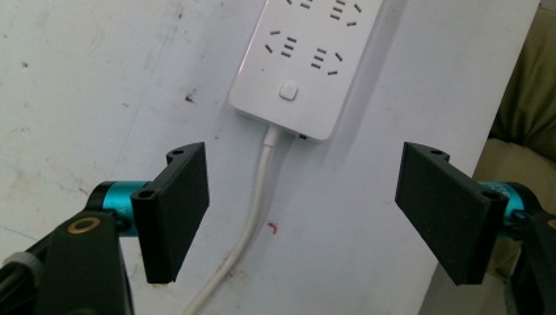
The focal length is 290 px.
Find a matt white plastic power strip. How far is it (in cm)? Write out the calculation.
Location: (293, 82)
Edge pixels: (254, 33), (353, 73)
Span in the image = √((353 - 254)² + (73 - 33)²) = 107 px
Actual span ≈ 8.4 cm
Distance = focal length × actual span / span in the image = 290 × 8.4 / 107 = 22.8 cm
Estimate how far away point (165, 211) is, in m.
0.076
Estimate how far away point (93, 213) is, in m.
0.072
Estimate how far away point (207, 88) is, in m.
0.254
